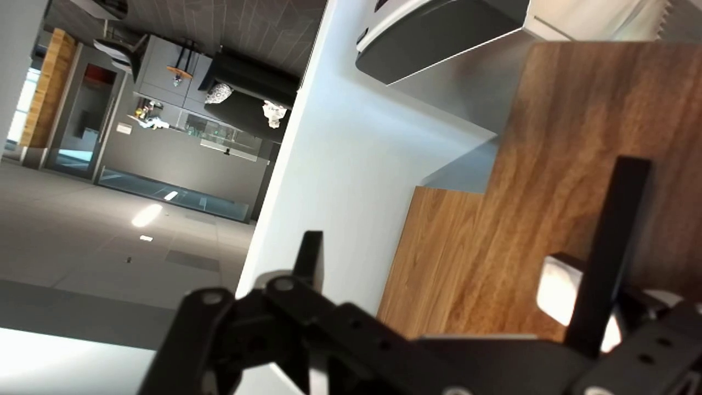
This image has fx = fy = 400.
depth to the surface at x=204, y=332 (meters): 0.094
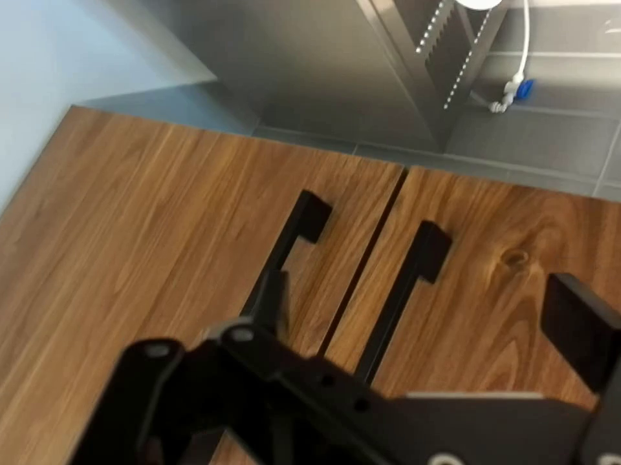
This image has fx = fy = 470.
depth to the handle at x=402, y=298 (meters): 0.289
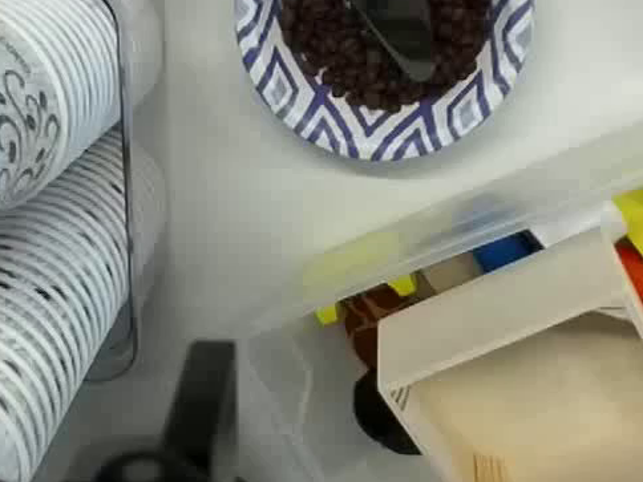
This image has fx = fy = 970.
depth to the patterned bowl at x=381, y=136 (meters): 0.492
